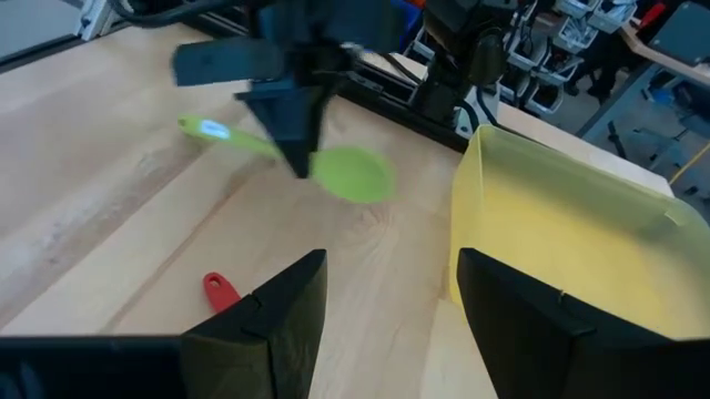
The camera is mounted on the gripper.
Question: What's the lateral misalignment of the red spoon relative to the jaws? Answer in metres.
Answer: left 0.10 meters

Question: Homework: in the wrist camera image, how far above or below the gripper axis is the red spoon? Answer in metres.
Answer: down 0.08 meters

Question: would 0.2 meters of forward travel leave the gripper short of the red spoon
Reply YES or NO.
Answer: NO

